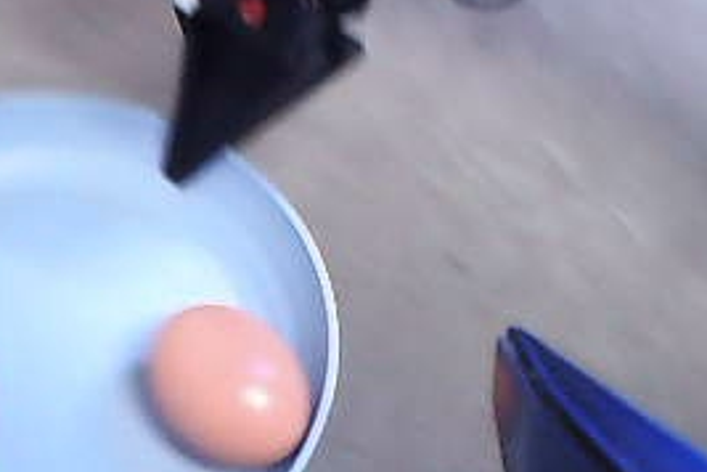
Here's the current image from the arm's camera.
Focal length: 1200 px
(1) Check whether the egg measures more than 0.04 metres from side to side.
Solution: yes
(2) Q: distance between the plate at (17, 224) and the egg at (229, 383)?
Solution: 0.122 metres or so.
